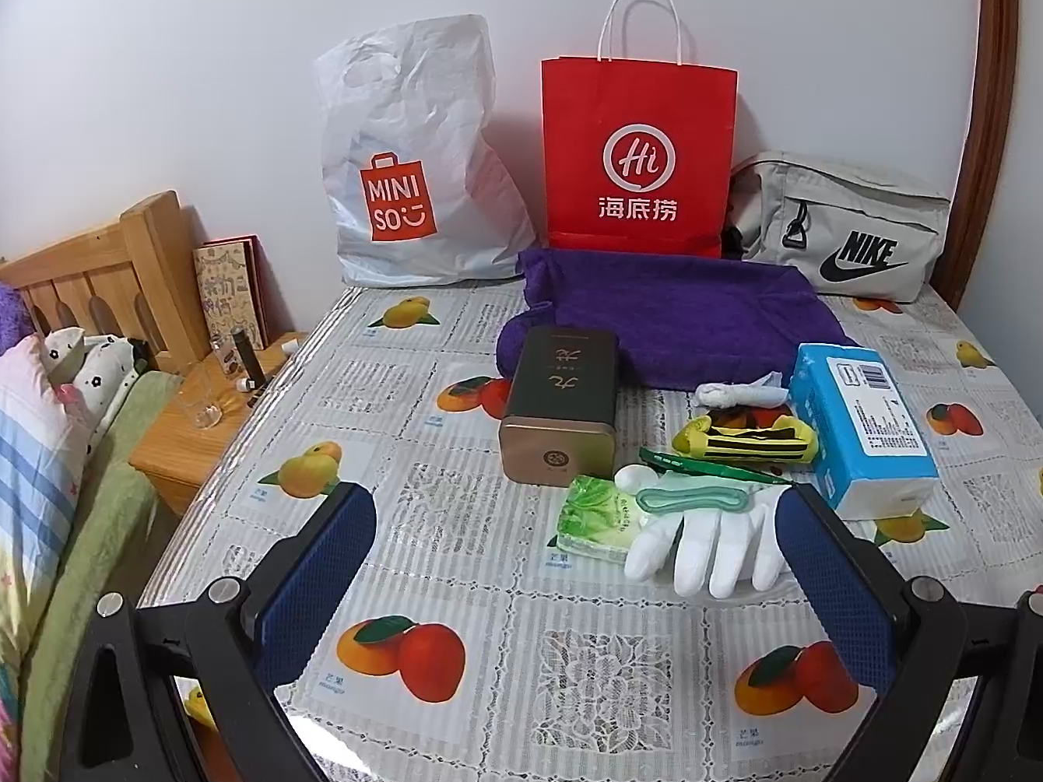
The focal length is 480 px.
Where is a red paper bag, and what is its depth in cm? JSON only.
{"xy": [639, 152], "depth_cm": 52.9}
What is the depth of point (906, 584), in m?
0.065
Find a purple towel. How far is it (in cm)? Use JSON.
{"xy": [677, 308], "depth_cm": 55.4}
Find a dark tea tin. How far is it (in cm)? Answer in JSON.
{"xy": [563, 405], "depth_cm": 33.5}
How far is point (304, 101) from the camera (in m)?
0.591
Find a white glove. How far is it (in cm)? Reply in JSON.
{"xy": [708, 541], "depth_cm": 25.3}
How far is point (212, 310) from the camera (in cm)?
73.9
